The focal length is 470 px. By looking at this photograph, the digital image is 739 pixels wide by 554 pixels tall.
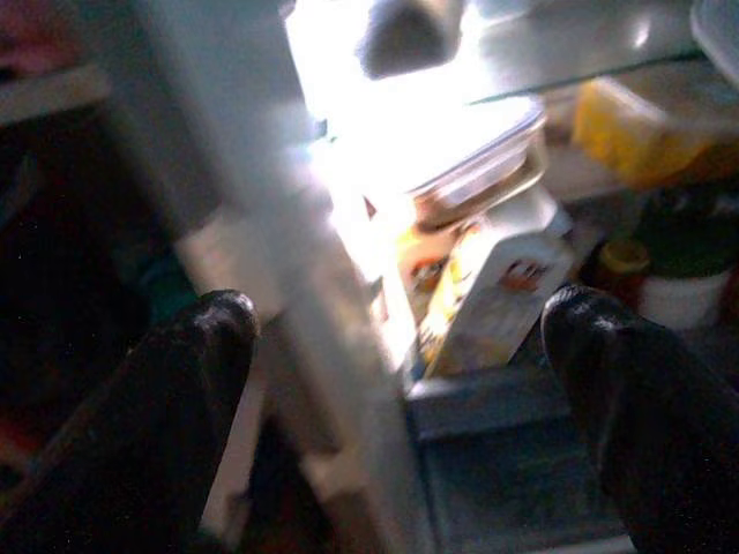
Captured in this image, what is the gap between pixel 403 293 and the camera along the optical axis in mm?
463

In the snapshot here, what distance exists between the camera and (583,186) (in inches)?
15.14

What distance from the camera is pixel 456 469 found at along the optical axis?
1.528ft

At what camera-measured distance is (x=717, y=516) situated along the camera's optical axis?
0.181ft

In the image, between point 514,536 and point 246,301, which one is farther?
point 514,536

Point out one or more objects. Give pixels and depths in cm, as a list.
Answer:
- carton (495, 289): 36.6 cm

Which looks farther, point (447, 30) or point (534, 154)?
point (534, 154)

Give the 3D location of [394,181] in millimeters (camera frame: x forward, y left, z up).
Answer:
(333, -15, 69)

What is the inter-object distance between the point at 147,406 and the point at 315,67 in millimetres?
265

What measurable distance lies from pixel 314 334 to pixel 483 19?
0.311m

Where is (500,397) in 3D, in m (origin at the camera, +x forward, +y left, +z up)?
(0.427, -0.116, -0.109)

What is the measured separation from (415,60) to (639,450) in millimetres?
282

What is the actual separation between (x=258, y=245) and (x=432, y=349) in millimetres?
286

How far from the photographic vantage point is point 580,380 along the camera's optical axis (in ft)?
0.277

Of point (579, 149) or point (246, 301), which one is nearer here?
point (246, 301)

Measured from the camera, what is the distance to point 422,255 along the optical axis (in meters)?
0.437

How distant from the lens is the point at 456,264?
0.397 m

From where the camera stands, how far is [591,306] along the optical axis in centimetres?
8.4
